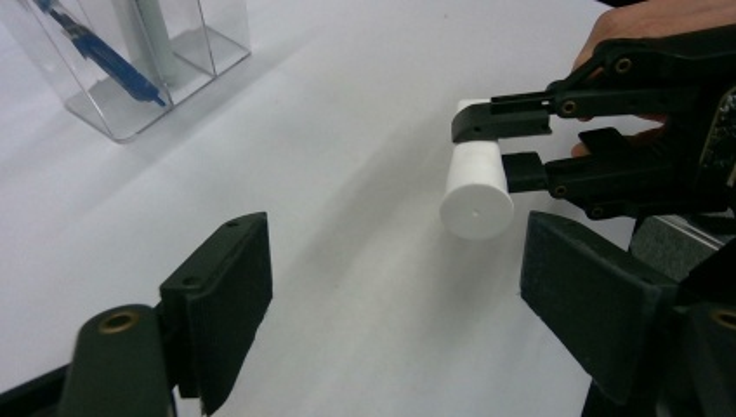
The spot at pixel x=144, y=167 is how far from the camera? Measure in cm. 23.8
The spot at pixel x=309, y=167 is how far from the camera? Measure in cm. 25.6
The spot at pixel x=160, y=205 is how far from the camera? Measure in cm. 22.6
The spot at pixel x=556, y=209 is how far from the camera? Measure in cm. 26.5
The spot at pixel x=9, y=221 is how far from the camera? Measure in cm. 20.8
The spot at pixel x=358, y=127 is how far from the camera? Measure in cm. 28.1
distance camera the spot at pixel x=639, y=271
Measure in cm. 7.0
